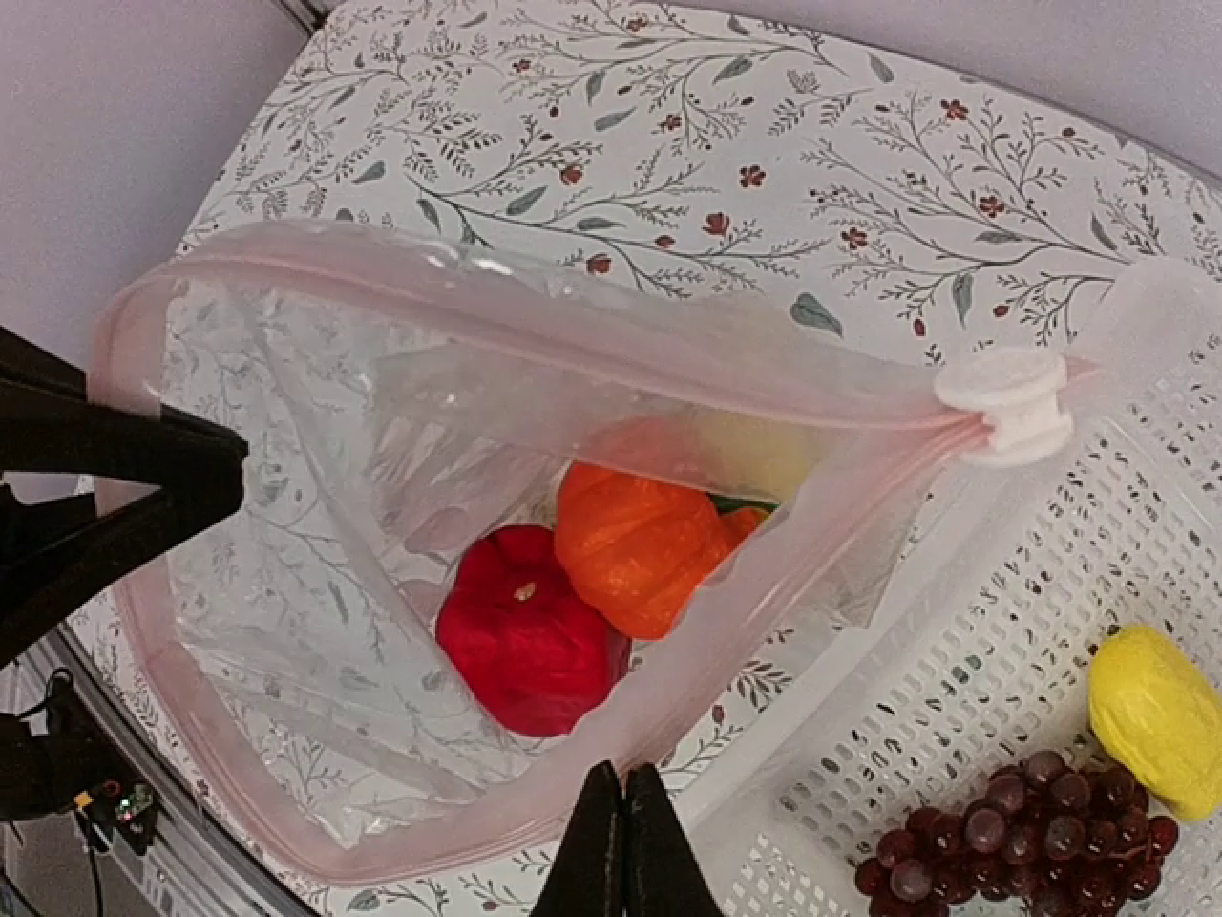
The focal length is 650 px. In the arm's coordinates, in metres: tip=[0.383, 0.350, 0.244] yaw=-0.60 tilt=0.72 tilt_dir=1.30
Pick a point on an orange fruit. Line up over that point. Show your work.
Orange fruit: pixel (640, 545)
Going straight down, the gripper lands at: (744, 661)
Gap right in the image: about -0.025 m
Gap up in the image: about 0.051 m
Image right, in the arm's axes = (cos(yaw), sin(yaw)) = (cos(-0.60), sin(-0.60)) = (0.825, -0.565)
Image up, in the arm's axes = (-sin(yaw), cos(yaw)) = (0.565, 0.825)
Move = gap right * image right + gap up * image up = -0.025 * (0.825, -0.565) + 0.051 * (0.565, 0.825) = (0.008, 0.056) m
Target = tip + move = (0.383, 0.350) + (0.008, 0.056) = (0.391, 0.406) m
Length of the move = sqrt(0.008^2 + 0.056^2) = 0.057 m
Lined up to begin with (within 0.02 m)? 0.057 >= 0.02, so no
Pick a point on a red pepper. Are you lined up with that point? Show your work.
Red pepper: pixel (520, 631)
Going straight down, the gripper lands at: (744, 661)
Gap right in the image: about -0.071 m
Gap up in the image: about 0.021 m
Image right, in the arm's axes = (cos(yaw), sin(yaw)) = (cos(-0.60), sin(-0.60)) = (0.825, -0.565)
Image up, in the arm's axes = (-sin(yaw), cos(yaw)) = (0.565, 0.825)
Move = gap right * image right + gap up * image up = -0.071 * (0.825, -0.565) + 0.021 * (0.565, 0.825) = (-0.047, 0.057) m
Target = tip + move = (0.383, 0.350) + (-0.047, 0.057) = (0.336, 0.407) m
Length of the move = sqrt((-0.047)^2 + 0.057^2) = 0.074 m
Lined up (within 0.02 m)? 0.074 >= 0.02, so no
